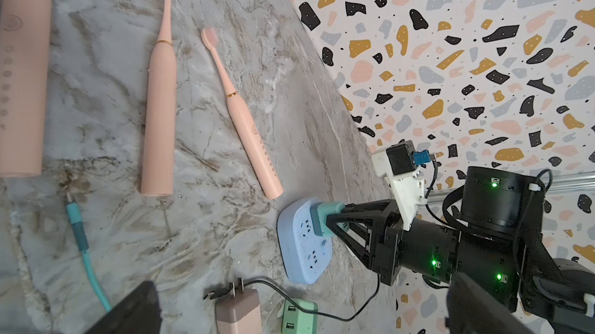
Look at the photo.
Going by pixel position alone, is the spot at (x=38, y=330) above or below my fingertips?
Below

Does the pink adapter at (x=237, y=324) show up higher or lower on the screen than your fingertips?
Lower

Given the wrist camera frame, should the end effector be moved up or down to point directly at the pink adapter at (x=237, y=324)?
Down

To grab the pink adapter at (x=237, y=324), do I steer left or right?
Left

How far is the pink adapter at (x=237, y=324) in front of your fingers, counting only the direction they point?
Roughly 10.2 centimeters

